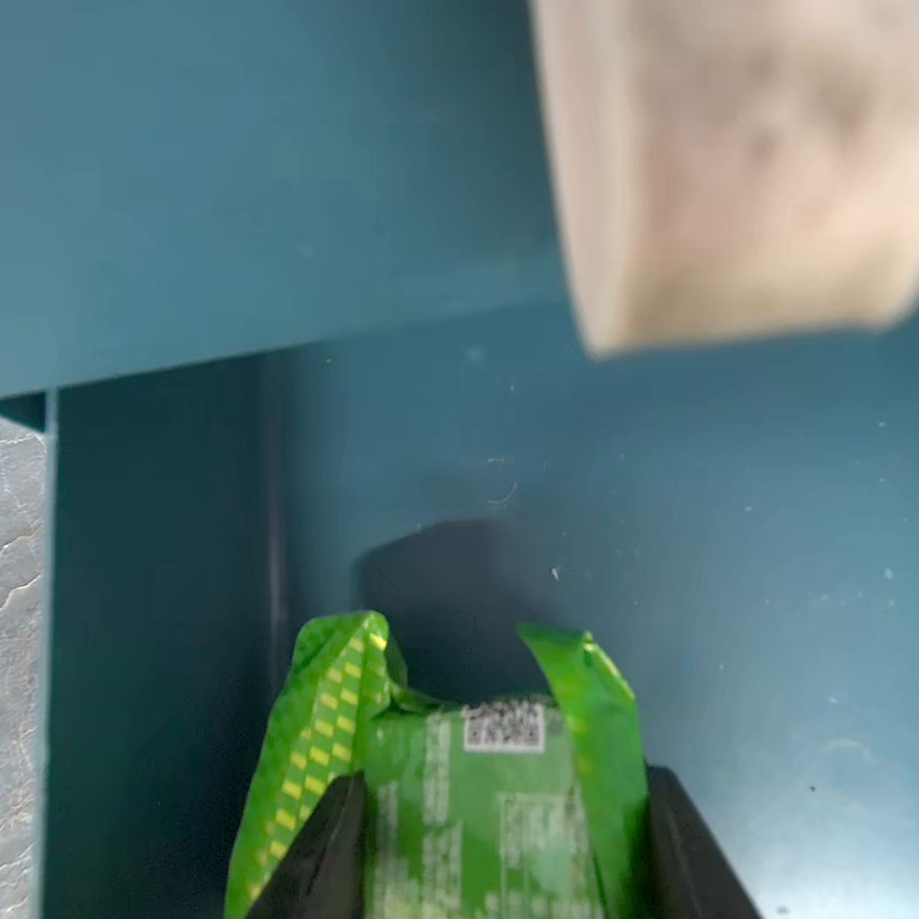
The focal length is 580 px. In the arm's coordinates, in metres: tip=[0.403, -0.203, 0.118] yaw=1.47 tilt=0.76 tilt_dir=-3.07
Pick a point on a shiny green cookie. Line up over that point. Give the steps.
Shiny green cookie: pixel (492, 846)
Spot straight below the gripper: (495, 814)
Offset right in the picture ≈ 0.003 m
Offset up in the picture ≈ 0.000 m
Picture right, in the arm's axes = (cos(yaw), sin(yaw)) = (cos(1.47), sin(1.47)) = (0.101, 0.995)
Picture up, in the arm's axes = (-sin(yaw), cos(yaw)) = (-0.995, 0.101)
Move = offset right · picture right + offset up · picture up = 0.003 · (0.101, 0.995) + 0.000 · (-0.995, 0.101) = (0.000, 0.003) m
Target = tip + move = (0.403, -0.203) + (0.000, 0.003) = (0.403, -0.200) m
Length of the move = √(0.000² + 0.003²) = 0.003 m
Lined up already (within 0.02 m)? 0.003 < 0.02, so yes
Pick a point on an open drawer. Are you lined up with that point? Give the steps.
Open drawer: pixel (779, 613)
Spot straight below the gripper: (495, 814)
Offset right in the picture ≈ 0.057 m
Offset up in the picture ≈ 0.032 m
Picture right, in the arm's axes = (cos(yaw), sin(yaw)) = (cos(1.47), sin(1.47)) = (0.101, 0.995)
Picture up, in the arm's axes = (-sin(yaw), cos(yaw)) = (-0.995, 0.101)
Move = offset right · picture right + offset up · picture up = 0.057 · (0.101, 0.995) + 0.032 · (-0.995, 0.101) = (-0.026, 0.060) m
Target = tip + move = (0.403, -0.203) + (-0.026, 0.060) = (0.377, -0.143) m
Length of the move = √((-0.026)² + 0.060²) = 0.065 m
Lined up (within 0.02 m)? 0.065 ≥ 0.02, so no
